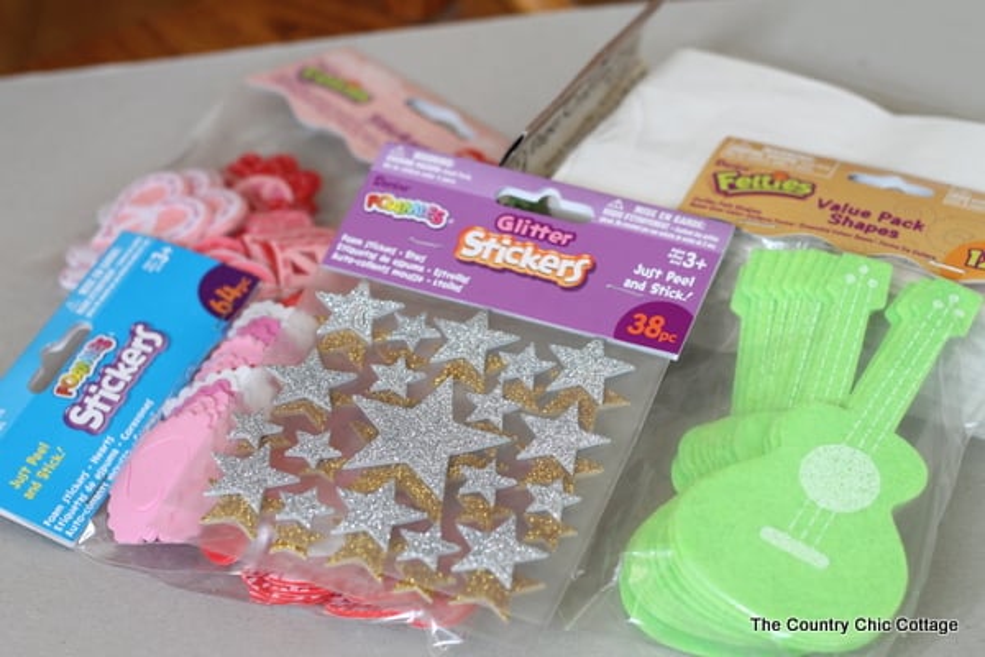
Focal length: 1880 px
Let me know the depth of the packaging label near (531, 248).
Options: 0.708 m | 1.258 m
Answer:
0.708 m
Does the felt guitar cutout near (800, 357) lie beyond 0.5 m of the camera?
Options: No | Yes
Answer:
Yes
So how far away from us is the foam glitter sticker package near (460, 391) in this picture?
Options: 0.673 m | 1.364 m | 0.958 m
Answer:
0.673 m
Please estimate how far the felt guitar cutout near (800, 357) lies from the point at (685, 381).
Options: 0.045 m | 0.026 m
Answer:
0.045 m
